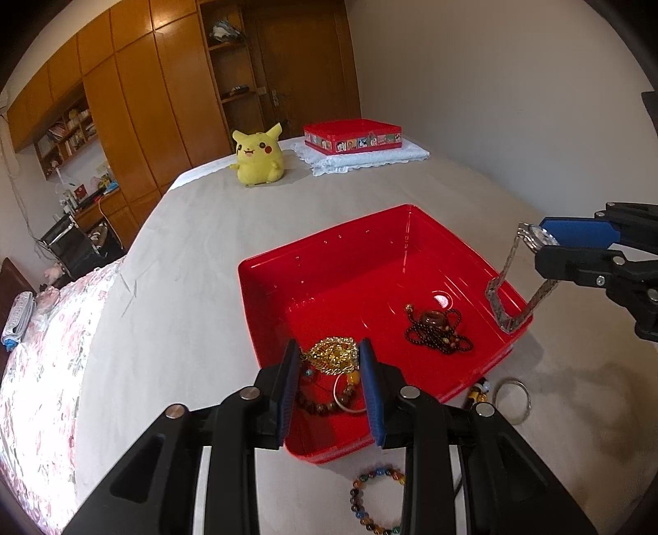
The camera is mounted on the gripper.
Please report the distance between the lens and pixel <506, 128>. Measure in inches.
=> 31.6 inches
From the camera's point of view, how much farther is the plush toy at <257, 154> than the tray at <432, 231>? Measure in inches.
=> 9.1 inches
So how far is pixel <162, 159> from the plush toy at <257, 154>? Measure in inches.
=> 67.3 inches
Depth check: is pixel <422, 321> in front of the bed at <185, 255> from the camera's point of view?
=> Yep
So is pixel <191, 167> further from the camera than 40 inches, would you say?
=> Yep
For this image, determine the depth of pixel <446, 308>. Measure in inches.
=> 11.1 inches
